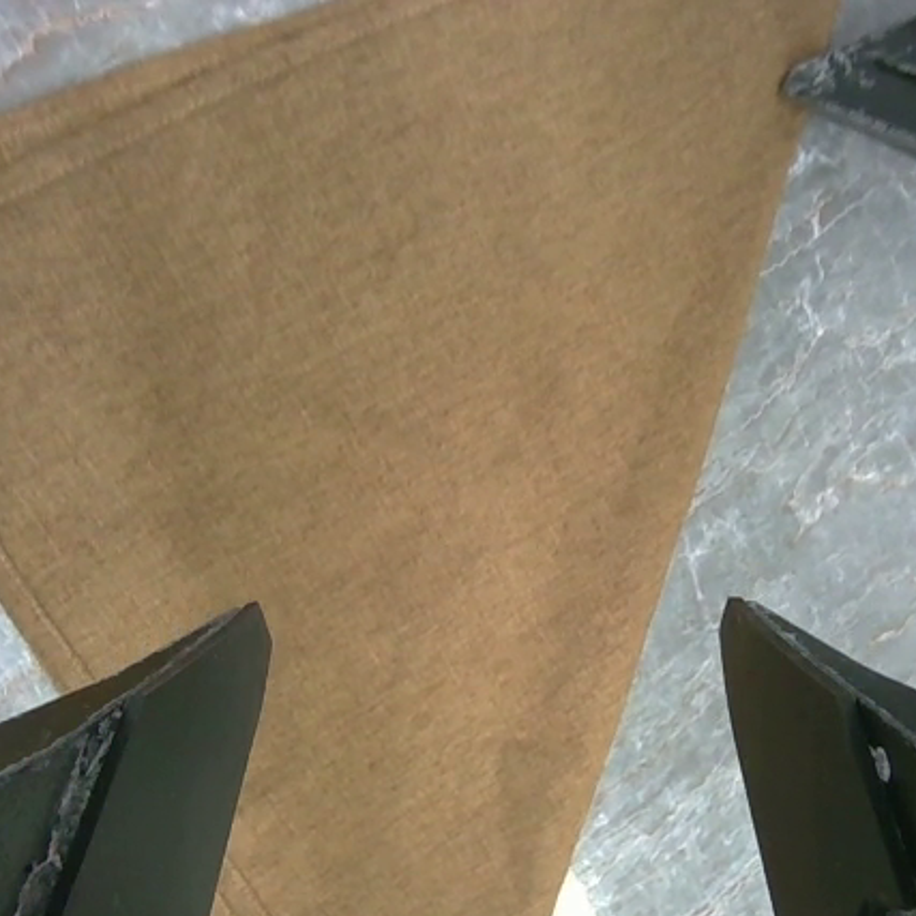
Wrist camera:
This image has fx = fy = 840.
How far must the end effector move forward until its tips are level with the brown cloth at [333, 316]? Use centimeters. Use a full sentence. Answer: In the pointing direction, the distance still to close between the jaws and the brown cloth at [333, 316] is 16.9cm.
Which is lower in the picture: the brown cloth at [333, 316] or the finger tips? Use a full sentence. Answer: In the picture, the finger tips appear lower than the brown cloth at [333, 316].
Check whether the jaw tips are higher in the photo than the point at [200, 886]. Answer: Yes.
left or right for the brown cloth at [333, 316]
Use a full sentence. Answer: In the photo, the brown cloth at [333, 316] is found to the left of the gripper.
